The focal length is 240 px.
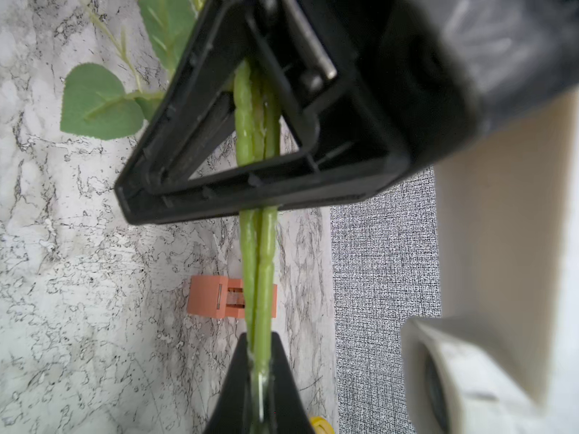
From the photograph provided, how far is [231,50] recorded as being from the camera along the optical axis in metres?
0.068

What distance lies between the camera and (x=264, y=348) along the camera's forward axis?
0.074m

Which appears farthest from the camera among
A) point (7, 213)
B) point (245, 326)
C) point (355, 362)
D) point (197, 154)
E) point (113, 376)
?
point (355, 362)

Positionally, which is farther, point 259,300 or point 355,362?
point 355,362

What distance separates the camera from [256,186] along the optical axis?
0.064 metres

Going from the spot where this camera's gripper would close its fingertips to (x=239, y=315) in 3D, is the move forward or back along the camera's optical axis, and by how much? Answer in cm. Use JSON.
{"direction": "forward", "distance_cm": 20.1}

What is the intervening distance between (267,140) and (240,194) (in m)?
0.019

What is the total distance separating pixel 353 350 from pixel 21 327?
621 mm

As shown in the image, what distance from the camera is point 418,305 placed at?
1.939 feet

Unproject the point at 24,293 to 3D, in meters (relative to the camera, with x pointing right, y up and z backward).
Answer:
(-0.216, -0.059, -0.173)

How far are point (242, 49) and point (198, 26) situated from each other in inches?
0.52

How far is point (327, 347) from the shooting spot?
59.2 centimetres

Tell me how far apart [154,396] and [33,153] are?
255 mm

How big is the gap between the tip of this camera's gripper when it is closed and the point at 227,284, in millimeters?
201

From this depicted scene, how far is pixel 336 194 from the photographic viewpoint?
0.065m

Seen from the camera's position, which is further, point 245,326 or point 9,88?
point 245,326

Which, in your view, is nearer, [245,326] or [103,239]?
[103,239]

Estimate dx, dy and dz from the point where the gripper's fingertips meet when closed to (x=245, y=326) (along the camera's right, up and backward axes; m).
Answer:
(-0.060, -0.111, -0.281)

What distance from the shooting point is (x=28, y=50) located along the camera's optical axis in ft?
0.620

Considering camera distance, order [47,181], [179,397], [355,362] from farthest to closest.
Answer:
1. [355,362]
2. [179,397]
3. [47,181]

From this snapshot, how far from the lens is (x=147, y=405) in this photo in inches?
9.57

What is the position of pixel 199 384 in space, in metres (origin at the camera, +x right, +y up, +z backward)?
(-0.115, -0.197, -0.298)

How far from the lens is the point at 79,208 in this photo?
0.689ft

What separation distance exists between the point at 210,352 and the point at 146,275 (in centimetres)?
13.6

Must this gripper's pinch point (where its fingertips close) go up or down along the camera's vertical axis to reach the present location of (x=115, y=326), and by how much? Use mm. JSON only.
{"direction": "down", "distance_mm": 54}

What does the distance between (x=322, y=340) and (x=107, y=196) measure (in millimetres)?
517

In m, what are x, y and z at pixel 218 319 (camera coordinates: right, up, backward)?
(-0.102, -0.135, -0.336)
